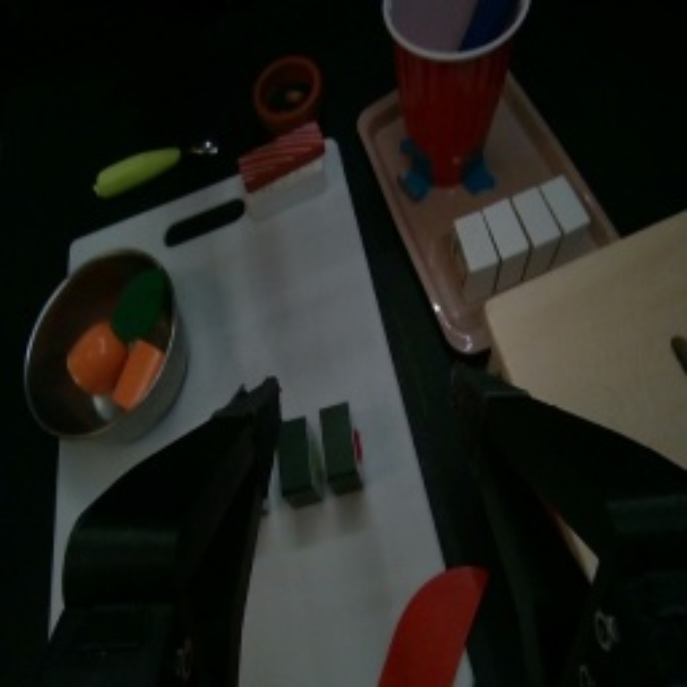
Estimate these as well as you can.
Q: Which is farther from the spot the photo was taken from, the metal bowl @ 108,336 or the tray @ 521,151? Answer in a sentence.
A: Between the metal bowl @ 108,336 and the tray @ 521,151, the more distant from the lens is the tray.
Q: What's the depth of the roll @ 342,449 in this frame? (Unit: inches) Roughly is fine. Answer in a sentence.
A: From where the picture was taken, the roll @ 342,449 is about 11 inches away.
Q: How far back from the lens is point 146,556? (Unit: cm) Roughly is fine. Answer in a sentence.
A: From the lens, point 146,556 is about 7 centimetres away.
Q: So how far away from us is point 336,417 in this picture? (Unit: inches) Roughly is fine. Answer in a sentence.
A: Point 336,417 appears at a camera distance of 11 inches.
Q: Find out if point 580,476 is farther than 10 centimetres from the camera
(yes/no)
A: No.
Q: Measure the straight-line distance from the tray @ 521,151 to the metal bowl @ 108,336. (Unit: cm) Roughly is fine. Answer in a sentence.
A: The segment joining the tray @ 521,151 and the metal bowl @ 108,336 has a length of 38 centimetres.
